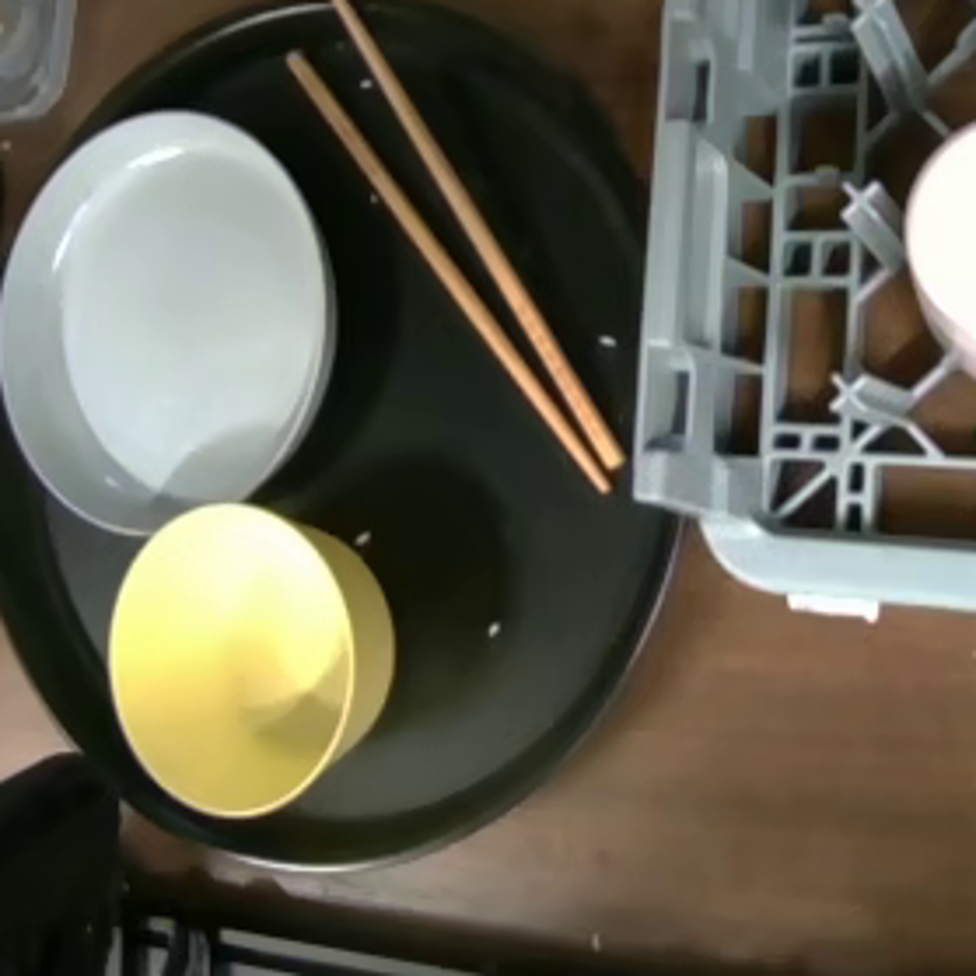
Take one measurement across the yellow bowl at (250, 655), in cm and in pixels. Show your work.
Physical span ≈ 12.5 cm
Edge pixels: (138, 756), (349, 546)
Span in the image = √((349 − 138)² + (756 − 546)²) = 298 px
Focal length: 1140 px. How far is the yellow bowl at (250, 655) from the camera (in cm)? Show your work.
Depth = focal length × physical span ÷ span in the image = 1140 × 12.5 ÷ 298 = 47.8 cm
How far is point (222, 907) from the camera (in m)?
0.49
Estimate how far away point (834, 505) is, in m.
0.40
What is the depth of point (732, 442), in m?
0.40
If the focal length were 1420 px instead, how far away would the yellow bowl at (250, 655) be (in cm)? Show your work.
Depth = focal length × physical span ÷ span in the image = 1420 × 12.5 ÷ 298 = 59.6 cm
